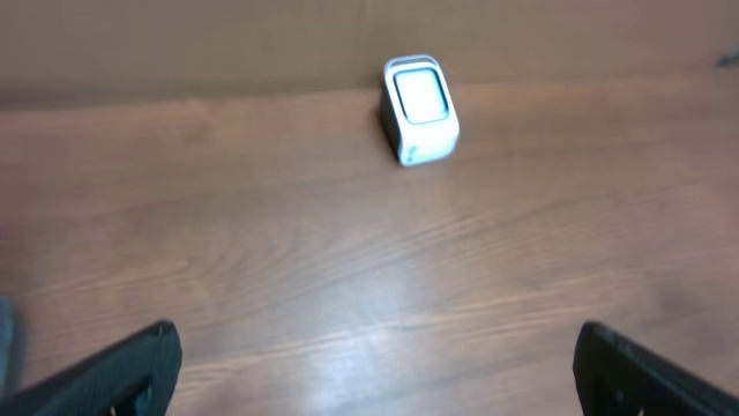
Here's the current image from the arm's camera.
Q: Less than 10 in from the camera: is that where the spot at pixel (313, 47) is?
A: No
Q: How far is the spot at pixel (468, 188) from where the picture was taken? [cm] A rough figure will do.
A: 56 cm
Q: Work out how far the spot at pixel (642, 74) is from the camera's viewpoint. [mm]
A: 771 mm
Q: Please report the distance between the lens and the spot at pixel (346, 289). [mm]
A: 456 mm
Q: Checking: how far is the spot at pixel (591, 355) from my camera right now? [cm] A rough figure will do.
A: 8 cm
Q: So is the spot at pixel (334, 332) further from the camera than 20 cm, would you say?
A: Yes
